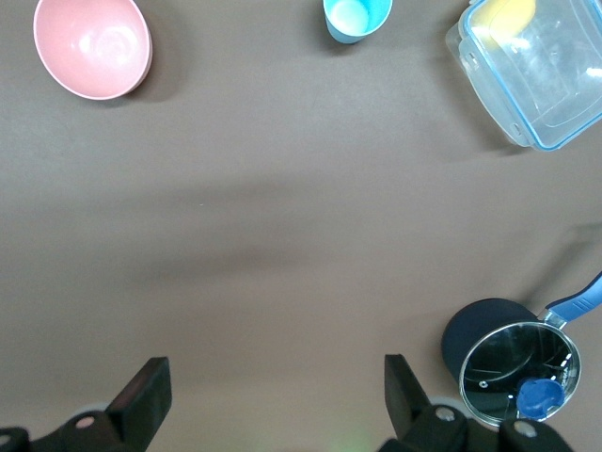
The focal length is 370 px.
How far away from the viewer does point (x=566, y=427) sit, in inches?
The camera is 24.9 inches from point (x=566, y=427).

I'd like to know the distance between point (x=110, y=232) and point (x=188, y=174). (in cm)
About 15.1 centimeters, straight-line.

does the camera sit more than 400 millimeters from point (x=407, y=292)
yes

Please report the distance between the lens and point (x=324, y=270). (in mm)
560 millimeters, roughly.

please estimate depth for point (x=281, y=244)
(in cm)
The camera is 54.9 centimeters from point (x=281, y=244).

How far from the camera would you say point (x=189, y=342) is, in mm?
Its depth is about 589 millimeters.

